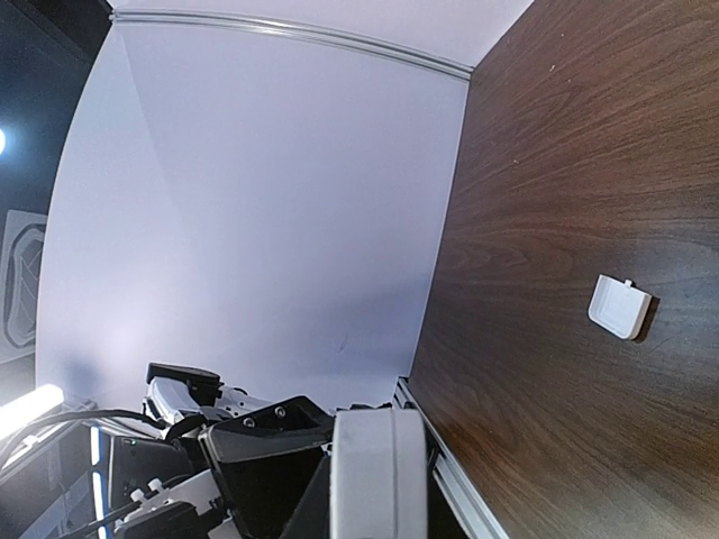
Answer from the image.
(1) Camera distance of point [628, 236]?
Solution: Approx. 25.2 centimeters
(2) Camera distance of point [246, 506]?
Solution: Approx. 17.3 centimeters
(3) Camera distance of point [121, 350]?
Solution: Approx. 75.1 centimeters
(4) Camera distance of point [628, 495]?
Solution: Approx. 18.3 centimeters
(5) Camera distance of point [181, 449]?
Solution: Approx. 24.0 centimeters
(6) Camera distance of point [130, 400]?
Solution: Approx. 75.5 centimeters
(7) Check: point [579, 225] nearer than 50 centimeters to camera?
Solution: Yep
